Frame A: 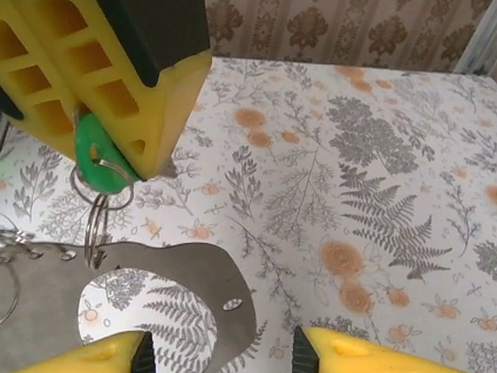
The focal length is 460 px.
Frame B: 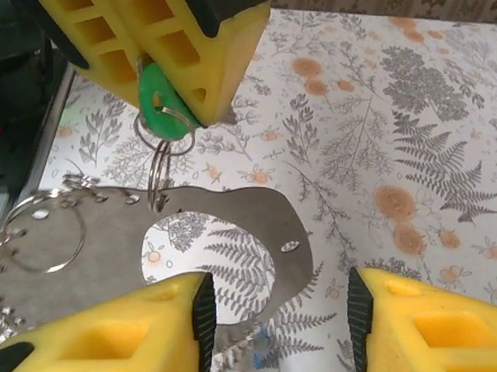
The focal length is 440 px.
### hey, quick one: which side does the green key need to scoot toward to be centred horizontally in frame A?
Right

